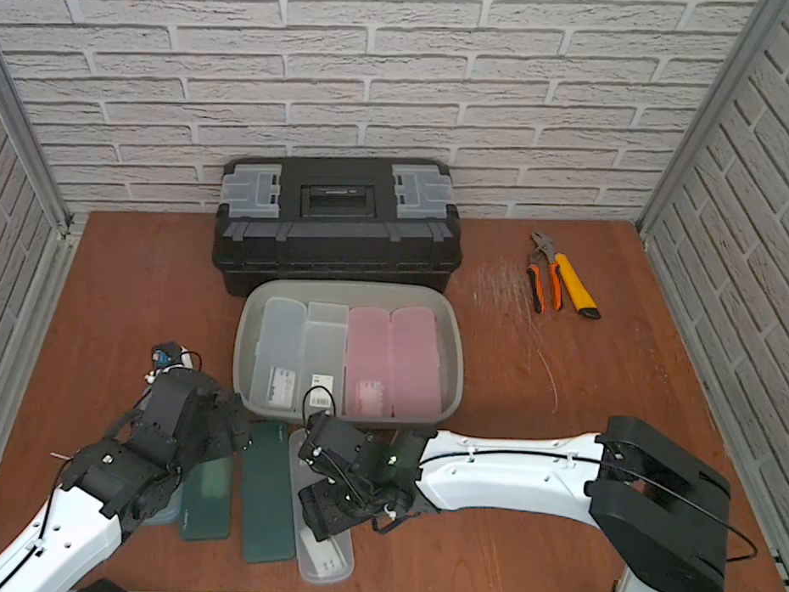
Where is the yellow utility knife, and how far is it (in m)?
(585, 306), 1.091 m
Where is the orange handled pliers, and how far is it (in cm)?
(545, 250), 118.4 cm
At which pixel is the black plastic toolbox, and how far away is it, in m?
(289, 219), 0.987 m
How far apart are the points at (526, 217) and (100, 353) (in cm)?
85.3
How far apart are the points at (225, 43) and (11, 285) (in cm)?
57.2
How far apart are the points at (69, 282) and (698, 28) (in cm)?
114.2
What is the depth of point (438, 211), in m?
0.999
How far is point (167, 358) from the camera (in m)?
0.725
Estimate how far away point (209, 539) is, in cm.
84.8
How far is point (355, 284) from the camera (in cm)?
105.1
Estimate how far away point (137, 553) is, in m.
0.836
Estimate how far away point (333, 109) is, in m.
1.079
